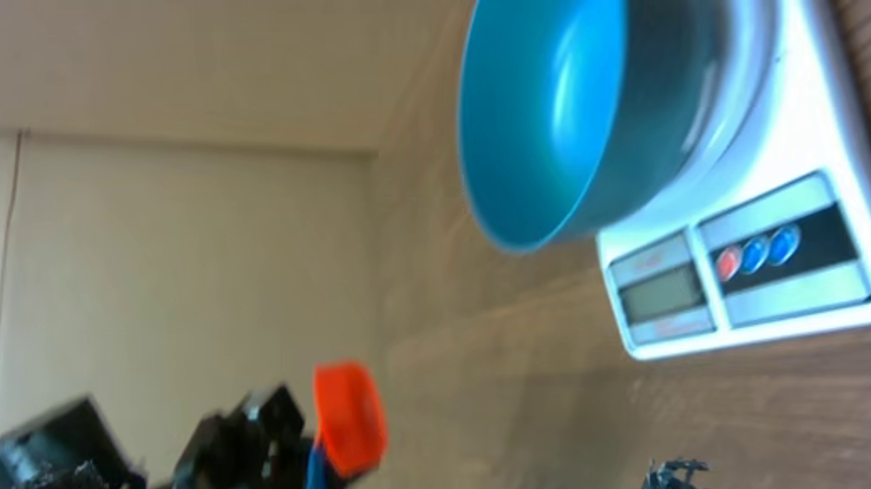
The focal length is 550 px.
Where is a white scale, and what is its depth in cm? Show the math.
Location: (759, 257)
Edge pixels: (716, 66), (770, 338)
Apparent span = sqrt((770 - 716)**2 + (338 - 66)**2) = 277 px
Physical span ~ 12.4 cm
Distance from the camera = focal length * physical span / apparent span = 550 * 12.4 / 277 = 24.6 cm
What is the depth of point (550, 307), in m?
0.45
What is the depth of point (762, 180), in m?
0.24
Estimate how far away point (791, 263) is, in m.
0.23
